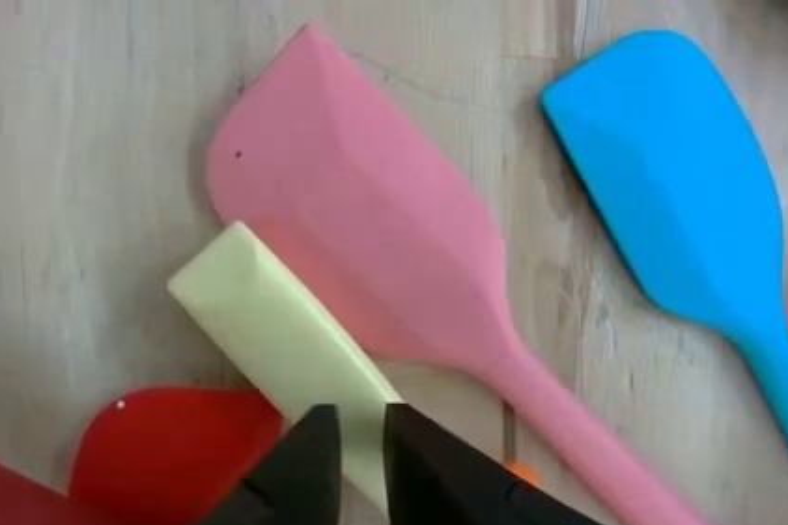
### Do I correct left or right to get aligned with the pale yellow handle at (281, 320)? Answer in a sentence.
Compared with the jaws, the pale yellow handle at (281, 320) is off to the left.

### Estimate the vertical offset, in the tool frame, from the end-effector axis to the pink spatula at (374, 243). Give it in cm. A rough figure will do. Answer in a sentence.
The gripper's vertical error to the pink spatula at (374, 243), expressed in its own frame, is 3 centimetres up.

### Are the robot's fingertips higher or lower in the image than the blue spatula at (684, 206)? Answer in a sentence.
The robot's fingertips are lower in the image.

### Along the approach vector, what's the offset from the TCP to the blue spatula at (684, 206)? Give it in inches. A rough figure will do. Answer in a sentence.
The along-axis distance from the fingertips to the blue spatula at (684, 206) works out to 1 inch.

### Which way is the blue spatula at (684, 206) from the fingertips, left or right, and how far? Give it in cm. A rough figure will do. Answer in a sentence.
The lateral move that lines the hand up with the blue spatula at (684, 206) is 6 centimetres right.

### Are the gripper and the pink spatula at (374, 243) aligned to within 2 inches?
yes

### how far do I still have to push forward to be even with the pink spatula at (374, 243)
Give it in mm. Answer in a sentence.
Measured along the approach axis, the fingertips are short of the pink spatula at (374, 243) by 14 millimetres.

